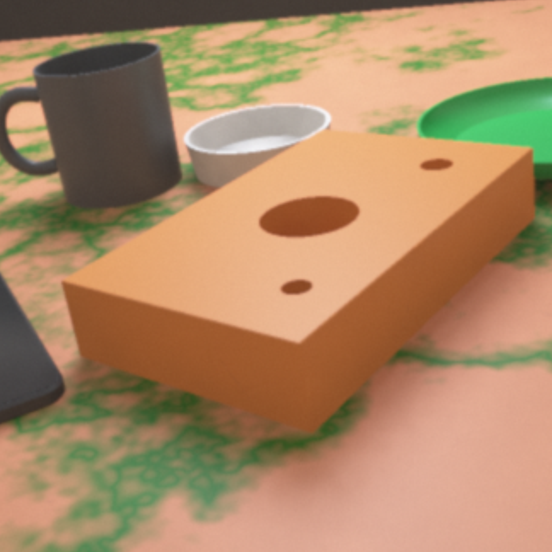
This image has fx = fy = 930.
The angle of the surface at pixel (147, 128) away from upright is 1°.
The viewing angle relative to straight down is 64°.
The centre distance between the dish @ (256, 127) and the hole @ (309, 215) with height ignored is 18.8 cm.
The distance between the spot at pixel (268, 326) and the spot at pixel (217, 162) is 24.5 cm.
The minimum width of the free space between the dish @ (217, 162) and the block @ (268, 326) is 2.7 cm.
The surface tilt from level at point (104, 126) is 89°.
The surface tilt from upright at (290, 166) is 90°.
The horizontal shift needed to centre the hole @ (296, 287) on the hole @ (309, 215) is 6.8 cm.
